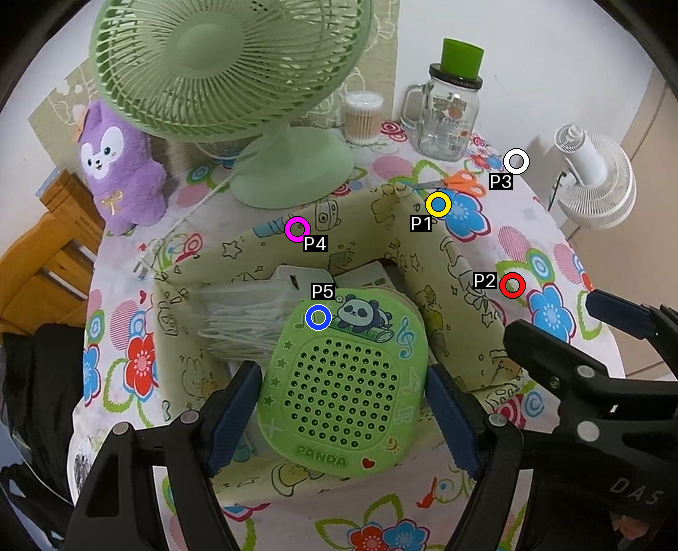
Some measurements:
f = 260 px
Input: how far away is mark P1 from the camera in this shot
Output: I'd estimate 28.9 cm.
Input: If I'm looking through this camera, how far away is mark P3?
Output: I'd estimate 54.8 cm.
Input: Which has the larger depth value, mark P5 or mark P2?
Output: Mark P2 is the more distant one.
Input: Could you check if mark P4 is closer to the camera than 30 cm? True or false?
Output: True
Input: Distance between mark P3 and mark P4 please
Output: 73.9 cm
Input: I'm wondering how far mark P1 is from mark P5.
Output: Roughly 24.4 cm.
